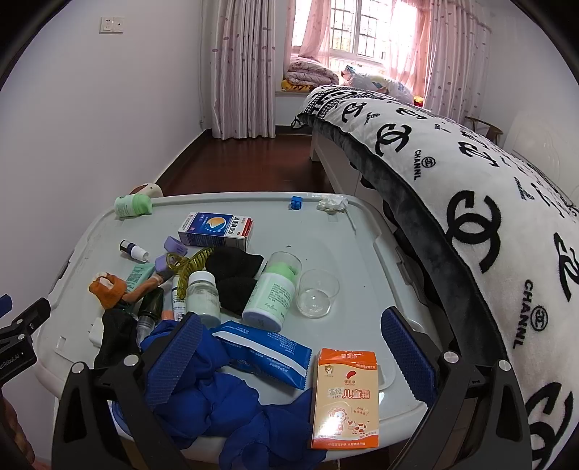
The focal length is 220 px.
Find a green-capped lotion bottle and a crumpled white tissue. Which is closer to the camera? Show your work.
Green-capped lotion bottle: at (271, 291), depth ≈ 23.8 cm
Crumpled white tissue: at (331, 204), depth ≈ 41.1 cm
Depths: 23.8 < 41.1
Answer: green-capped lotion bottle
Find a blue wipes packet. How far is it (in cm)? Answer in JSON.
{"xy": [264, 353], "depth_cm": 19.8}
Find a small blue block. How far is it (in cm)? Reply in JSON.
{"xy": [296, 202], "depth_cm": 41.7}
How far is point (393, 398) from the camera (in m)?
0.188
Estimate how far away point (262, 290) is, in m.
0.239
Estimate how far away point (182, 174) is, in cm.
135.2
